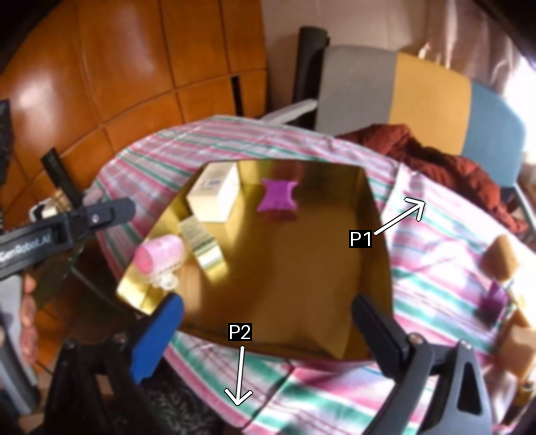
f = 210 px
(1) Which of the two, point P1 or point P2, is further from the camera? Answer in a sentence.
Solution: That would be point P1.
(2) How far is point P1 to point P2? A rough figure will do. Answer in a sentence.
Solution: It's about 41cm.
